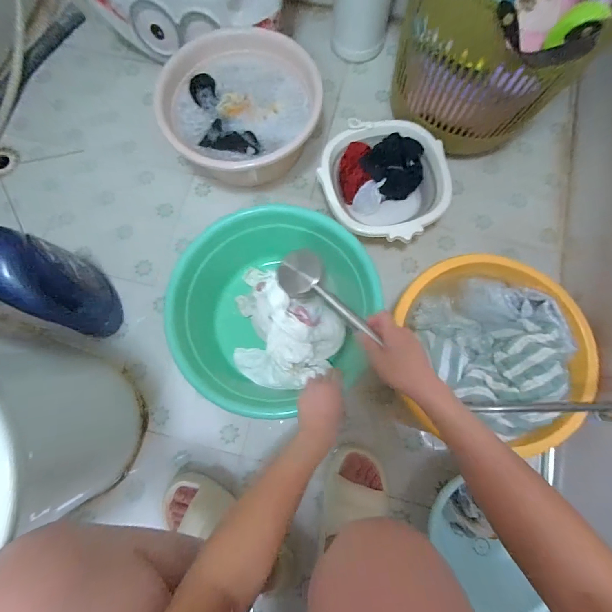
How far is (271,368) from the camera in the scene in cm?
67.5

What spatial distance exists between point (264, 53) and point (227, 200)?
0.34m

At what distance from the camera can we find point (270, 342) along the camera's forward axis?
61.7 cm

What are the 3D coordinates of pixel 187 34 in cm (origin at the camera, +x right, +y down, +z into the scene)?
(-27.9, -64.0, 75.5)

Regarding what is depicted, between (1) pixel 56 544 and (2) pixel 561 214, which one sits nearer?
(1) pixel 56 544

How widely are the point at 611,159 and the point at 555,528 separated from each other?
0.74 metres

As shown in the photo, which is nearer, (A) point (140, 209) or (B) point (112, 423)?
(B) point (112, 423)

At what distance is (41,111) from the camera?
2.773ft

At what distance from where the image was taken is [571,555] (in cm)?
27.2

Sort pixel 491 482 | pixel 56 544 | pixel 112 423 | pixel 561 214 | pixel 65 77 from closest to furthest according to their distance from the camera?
pixel 56 544
pixel 491 482
pixel 112 423
pixel 561 214
pixel 65 77

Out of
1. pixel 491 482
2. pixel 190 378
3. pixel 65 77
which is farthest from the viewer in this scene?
pixel 65 77

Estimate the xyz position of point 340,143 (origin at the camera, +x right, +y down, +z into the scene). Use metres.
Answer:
(0.075, -0.356, 0.704)

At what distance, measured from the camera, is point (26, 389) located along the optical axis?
20.42 inches

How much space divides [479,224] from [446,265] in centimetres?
24.9

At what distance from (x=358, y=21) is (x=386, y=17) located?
0.08 m

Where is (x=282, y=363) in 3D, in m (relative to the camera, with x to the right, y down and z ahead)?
(-0.046, 0.112, 0.624)

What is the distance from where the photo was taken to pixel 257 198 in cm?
80.1

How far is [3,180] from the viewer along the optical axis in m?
0.80

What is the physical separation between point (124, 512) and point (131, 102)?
968 mm

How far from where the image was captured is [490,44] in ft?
1.64

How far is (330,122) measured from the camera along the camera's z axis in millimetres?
812

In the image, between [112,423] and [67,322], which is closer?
[67,322]

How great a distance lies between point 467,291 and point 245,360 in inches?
18.33
